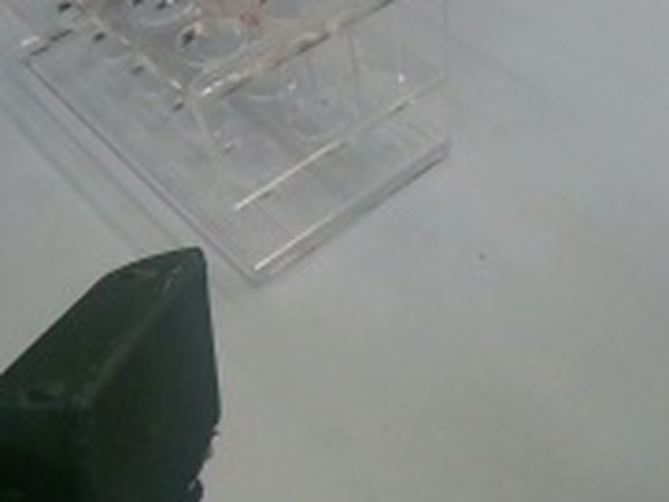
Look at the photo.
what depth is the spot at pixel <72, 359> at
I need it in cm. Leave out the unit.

7.8

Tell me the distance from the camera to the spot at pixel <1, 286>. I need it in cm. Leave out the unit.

25.7

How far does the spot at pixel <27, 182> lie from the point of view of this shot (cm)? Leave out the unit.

28.3

